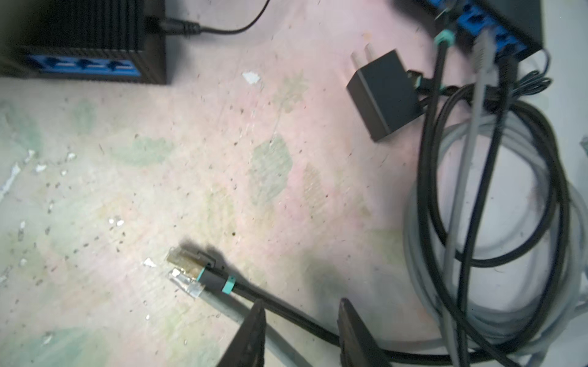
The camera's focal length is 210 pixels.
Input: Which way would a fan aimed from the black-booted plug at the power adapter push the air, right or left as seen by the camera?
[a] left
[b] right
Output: b
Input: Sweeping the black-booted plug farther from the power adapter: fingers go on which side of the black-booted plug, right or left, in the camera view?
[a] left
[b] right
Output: b
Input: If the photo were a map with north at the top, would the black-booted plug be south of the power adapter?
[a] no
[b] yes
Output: b
